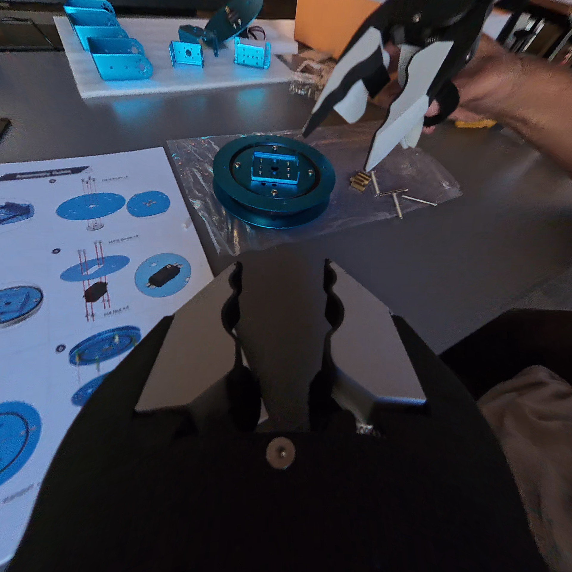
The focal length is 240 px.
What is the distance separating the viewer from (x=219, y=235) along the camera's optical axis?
0.686ft

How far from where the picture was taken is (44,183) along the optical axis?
0.213 m

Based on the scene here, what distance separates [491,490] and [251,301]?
0.497ft

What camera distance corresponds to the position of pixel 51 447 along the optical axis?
12.3 cm

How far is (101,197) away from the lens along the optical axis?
0.214 metres

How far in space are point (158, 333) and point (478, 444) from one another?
95mm

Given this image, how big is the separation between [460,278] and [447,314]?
46 mm

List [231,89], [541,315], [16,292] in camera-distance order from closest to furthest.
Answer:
[16,292] < [231,89] < [541,315]

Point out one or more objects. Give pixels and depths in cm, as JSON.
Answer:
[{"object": "dark grey tabletop", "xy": [402, 278], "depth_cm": 21.0}, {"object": "orange-brown box", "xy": [325, 28], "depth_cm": 45.2}, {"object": "disc", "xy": [274, 182], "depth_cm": 22.5}, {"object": "sheet", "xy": [93, 247], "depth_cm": 18.7}]

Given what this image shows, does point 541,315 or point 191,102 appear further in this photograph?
point 541,315

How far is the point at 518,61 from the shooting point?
22.8 cm

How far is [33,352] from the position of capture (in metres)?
0.144

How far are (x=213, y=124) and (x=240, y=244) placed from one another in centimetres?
19.8

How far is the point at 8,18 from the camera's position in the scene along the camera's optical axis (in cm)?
37.0

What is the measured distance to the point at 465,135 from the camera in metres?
0.369

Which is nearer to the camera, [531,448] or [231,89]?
[531,448]

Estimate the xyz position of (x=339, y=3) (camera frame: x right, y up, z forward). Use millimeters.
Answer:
(92, 489, 415)

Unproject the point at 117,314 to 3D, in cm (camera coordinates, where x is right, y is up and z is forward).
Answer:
(-11.4, -1.9, 16.3)
